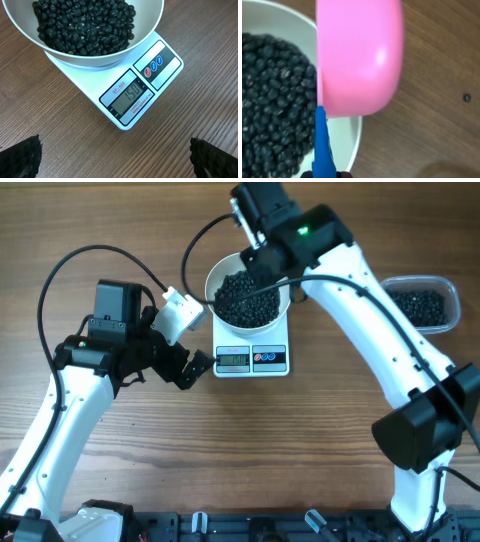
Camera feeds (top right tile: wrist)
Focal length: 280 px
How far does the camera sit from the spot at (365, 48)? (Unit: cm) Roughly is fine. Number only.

12

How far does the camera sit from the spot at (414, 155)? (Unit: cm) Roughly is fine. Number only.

34

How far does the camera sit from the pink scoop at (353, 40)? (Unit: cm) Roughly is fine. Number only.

12

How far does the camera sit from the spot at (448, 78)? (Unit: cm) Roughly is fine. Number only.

35

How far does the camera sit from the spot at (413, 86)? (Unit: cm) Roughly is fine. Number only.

34

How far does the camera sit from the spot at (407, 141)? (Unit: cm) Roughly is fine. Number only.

34

